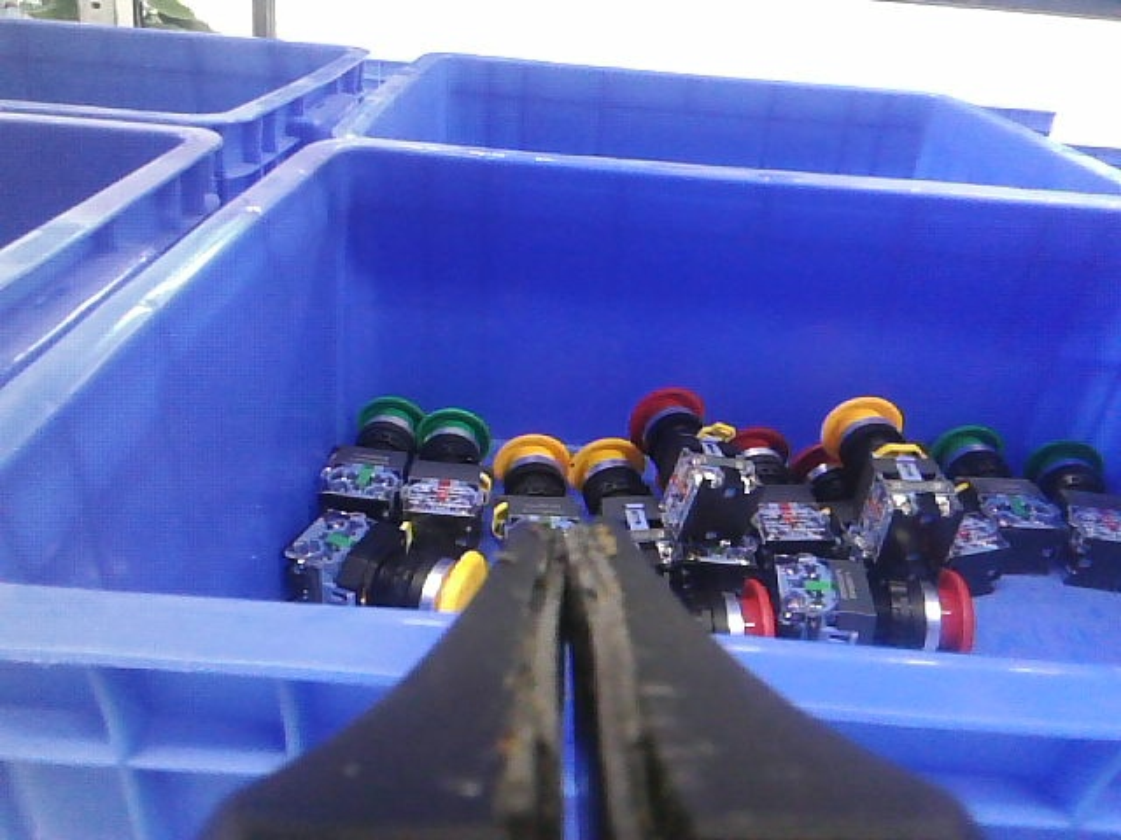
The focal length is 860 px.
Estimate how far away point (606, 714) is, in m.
0.078
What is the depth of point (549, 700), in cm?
7.9
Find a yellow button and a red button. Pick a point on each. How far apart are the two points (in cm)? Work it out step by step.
Yellow button: at (862, 426), depth: about 41.7 cm
Red button: at (668, 417), depth: about 41.3 cm
Difference in the image plane: about 9.4 cm
Depth difference = 41.7 - 41.3 = 0.4 cm
Distance = sqrt(difference in the image plane^2 + depth difference^2) = sqrt(9.4^2 + 0.4^2) = 9.4 cm
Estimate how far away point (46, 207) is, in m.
0.423
